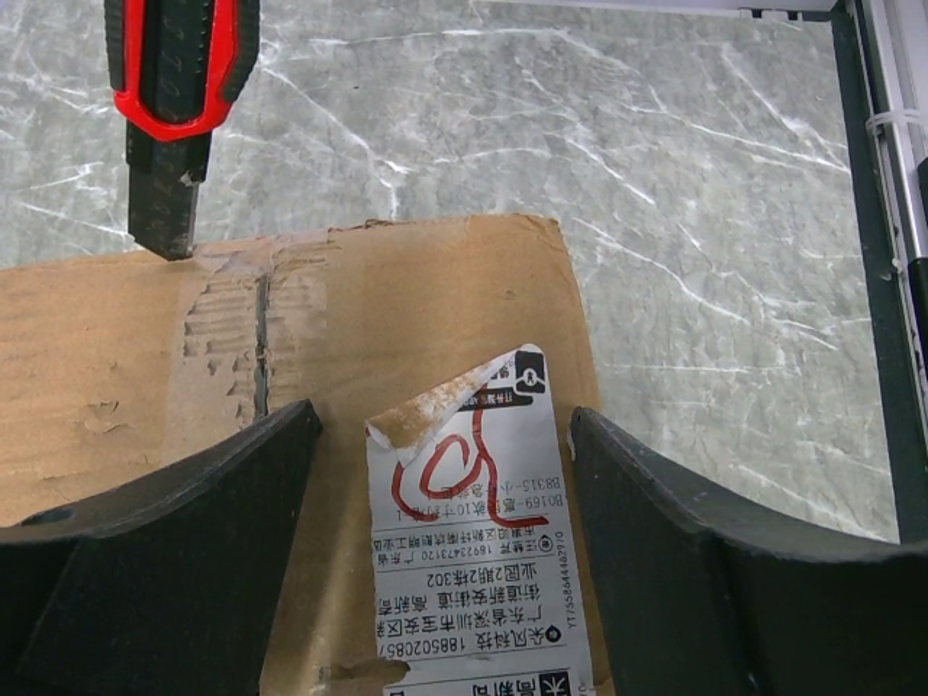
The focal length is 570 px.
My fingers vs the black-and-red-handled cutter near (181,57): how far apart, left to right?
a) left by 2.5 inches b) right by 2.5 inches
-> a
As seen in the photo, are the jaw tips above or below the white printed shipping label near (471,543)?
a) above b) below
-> a
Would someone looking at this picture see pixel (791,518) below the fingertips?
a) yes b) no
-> a
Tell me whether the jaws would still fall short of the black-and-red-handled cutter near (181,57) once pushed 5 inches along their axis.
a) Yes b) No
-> b
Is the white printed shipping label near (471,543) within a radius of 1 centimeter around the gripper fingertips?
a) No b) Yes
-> a
